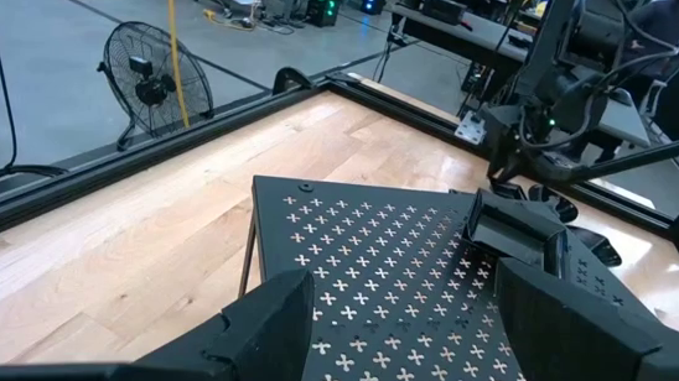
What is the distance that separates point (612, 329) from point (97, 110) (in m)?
2.565

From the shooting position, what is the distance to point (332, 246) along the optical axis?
213mm

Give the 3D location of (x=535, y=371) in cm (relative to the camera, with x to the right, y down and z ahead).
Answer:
(4.2, 3.9, 8.2)

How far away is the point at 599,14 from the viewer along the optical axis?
0.523m

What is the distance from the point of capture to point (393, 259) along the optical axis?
217mm

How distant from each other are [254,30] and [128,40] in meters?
2.758

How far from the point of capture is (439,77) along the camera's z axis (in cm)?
392.4

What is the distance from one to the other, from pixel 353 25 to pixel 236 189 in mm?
5408

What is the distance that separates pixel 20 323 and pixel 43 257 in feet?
0.216

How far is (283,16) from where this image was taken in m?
4.932

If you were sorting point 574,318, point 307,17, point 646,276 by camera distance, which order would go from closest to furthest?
point 574,318 < point 646,276 < point 307,17

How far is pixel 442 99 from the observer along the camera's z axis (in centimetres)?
336.6

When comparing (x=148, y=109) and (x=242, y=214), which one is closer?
(x=242, y=214)

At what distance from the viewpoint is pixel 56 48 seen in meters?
2.711

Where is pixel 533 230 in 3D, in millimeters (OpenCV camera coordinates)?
(123, 26, 246)

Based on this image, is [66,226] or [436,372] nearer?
[436,372]

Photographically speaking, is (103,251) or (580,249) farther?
(103,251)

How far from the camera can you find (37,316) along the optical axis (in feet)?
0.993

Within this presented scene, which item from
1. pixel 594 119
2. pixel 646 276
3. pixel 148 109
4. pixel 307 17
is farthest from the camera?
pixel 307 17

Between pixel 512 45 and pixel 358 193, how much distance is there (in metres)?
1.064

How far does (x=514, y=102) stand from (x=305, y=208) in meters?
0.534

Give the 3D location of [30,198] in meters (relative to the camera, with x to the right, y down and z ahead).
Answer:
(-0.279, 0.008, 0.378)

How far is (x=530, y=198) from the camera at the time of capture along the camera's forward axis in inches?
26.26
